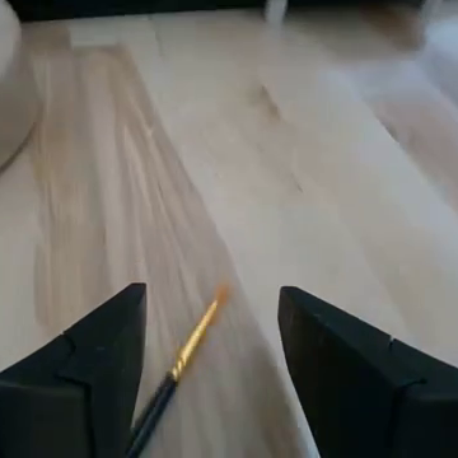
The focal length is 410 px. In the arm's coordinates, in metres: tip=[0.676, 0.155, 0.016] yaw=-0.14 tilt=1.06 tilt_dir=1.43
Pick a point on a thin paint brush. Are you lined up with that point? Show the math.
Thin paint brush: at (188, 342)
Where the gripper would land if lowered straight down: (211, 330)
Error right in the picture ≈ -0.007 m
Error up in the picture ≈ -0.004 m
Picture right, in the arm's axes = (cos(yaw), sin(yaw)) = (cos(-0.14), sin(-0.14)) = (0.990, -0.140)
Picture up, in the arm's axes = (-sin(yaw), cos(yaw)) = (0.140, 0.990)
Move = error right × picture right + error up × picture up = -0.007 × (0.990, -0.140) + (-0.004) × (0.140, 0.990) = (-0.007, -0.003) m
Goal = tip + move = (0.676, 0.155) + (-0.007, -0.003) = (0.669, 0.152) m
Distance to move = √((-0.007)² + (-0.003)²) = 0.008 m
Lined up (within 0.02 m)? 0.008 < 0.02, so yes
